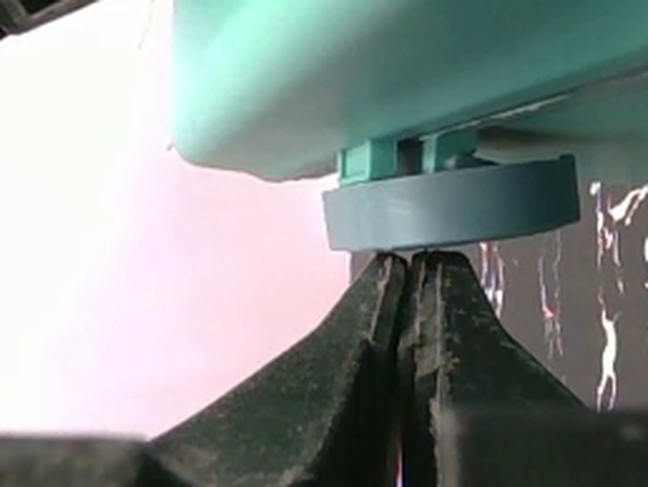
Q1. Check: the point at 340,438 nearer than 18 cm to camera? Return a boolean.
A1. True

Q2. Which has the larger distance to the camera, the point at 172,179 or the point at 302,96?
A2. The point at 172,179

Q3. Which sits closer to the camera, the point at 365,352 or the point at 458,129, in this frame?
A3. The point at 365,352

